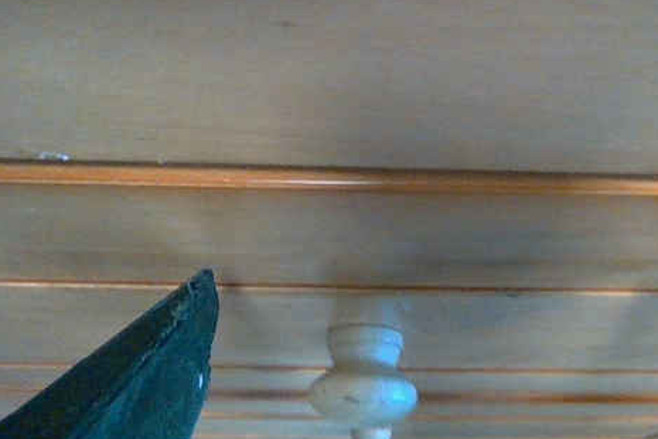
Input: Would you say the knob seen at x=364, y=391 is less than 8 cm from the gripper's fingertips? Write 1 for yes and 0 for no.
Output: 1
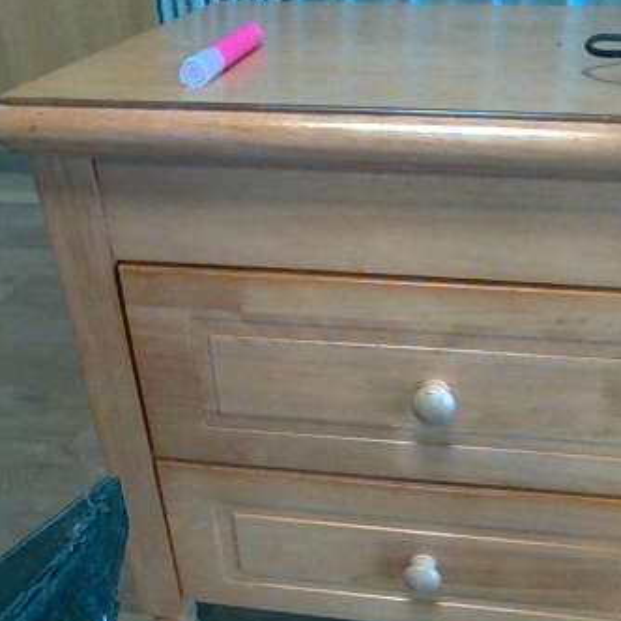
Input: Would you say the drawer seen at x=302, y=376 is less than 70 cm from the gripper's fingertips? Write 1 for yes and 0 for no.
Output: 1
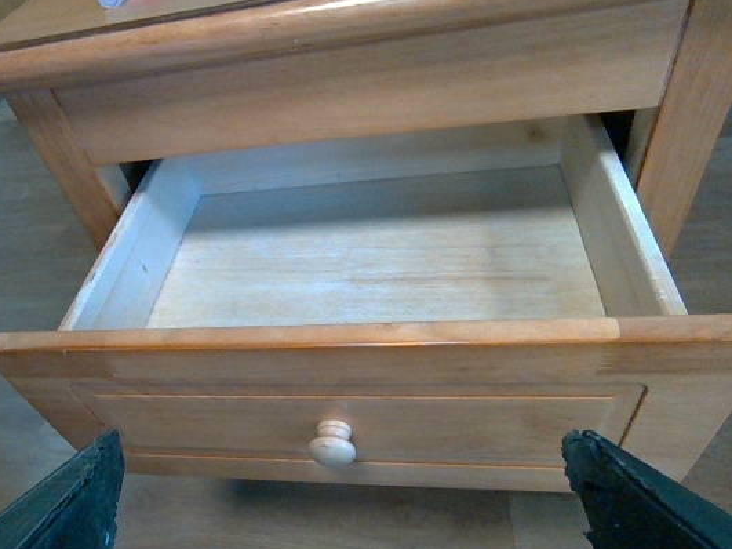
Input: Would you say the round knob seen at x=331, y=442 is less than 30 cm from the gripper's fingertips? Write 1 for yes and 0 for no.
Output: 1
